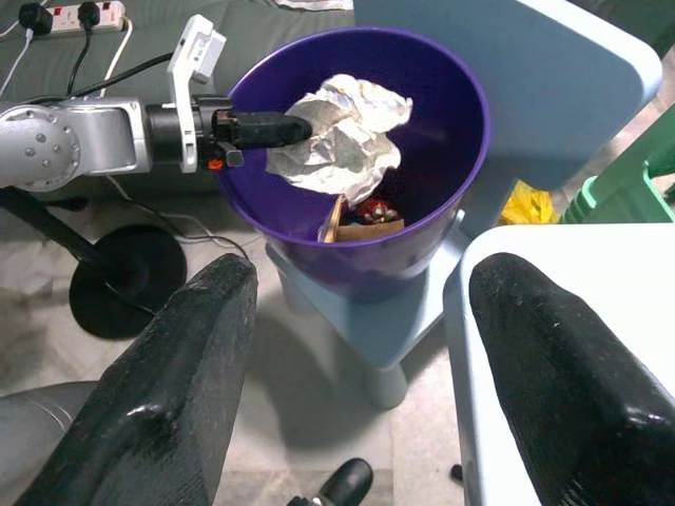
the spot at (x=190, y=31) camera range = 12.2 inches
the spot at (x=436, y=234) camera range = 16.5 inches
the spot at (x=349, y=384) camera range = 35.0 inches
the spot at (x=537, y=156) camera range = 19.5 inches
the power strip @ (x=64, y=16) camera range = 36.2 inches
